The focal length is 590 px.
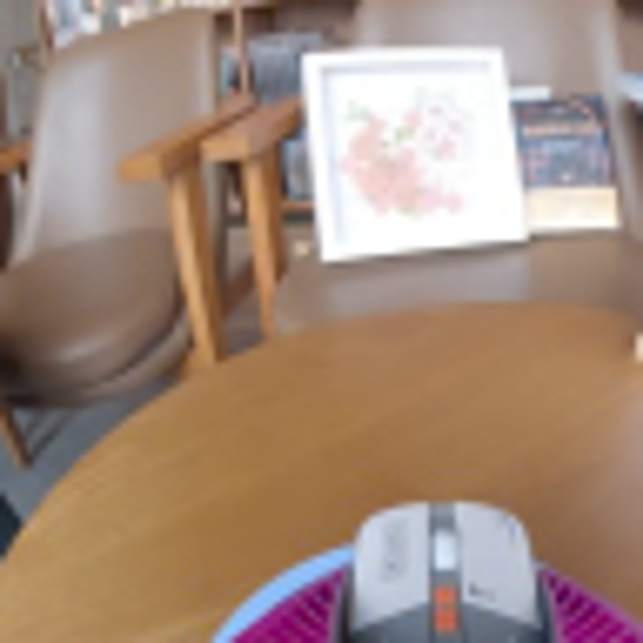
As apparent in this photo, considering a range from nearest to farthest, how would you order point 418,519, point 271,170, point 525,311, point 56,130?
point 418,519, point 525,311, point 271,170, point 56,130

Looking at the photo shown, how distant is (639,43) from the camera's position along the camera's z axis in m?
1.602

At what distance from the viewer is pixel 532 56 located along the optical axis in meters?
0.827

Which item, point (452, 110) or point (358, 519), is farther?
point (452, 110)

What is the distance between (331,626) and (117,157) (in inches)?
43.15

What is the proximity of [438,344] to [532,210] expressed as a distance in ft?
1.454

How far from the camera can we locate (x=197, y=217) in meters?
0.816

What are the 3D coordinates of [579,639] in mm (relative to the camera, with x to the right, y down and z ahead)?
(52, 68, 103)

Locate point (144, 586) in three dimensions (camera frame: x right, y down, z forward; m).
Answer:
(-0.104, 0.140, 0.288)

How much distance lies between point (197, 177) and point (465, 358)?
54.4 cm

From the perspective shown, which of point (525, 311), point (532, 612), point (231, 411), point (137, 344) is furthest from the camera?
point (137, 344)

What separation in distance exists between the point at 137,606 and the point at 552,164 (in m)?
0.767

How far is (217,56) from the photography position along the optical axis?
3.275ft

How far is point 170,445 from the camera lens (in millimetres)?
385

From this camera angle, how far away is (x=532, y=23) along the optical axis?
2.693 ft

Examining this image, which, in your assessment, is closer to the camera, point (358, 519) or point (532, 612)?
point (532, 612)

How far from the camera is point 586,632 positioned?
0.104m

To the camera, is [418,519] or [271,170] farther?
[271,170]

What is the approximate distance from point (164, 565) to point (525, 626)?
240mm

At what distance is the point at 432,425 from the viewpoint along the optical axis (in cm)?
36.2

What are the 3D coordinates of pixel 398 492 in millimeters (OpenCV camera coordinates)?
(41, 96, 319)

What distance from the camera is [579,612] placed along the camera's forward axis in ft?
0.371

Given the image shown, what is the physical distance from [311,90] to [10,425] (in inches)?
36.45
